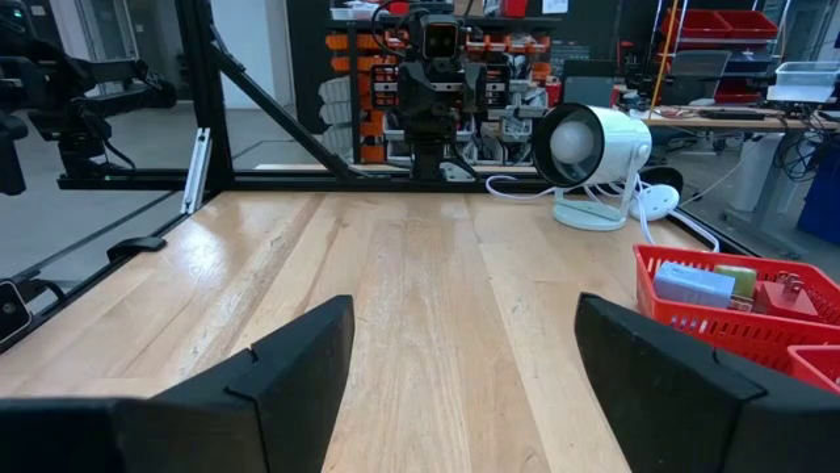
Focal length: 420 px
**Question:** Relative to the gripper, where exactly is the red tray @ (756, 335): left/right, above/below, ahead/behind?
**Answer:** right: 9 inches, down: 5 inches, forward: 7 inches

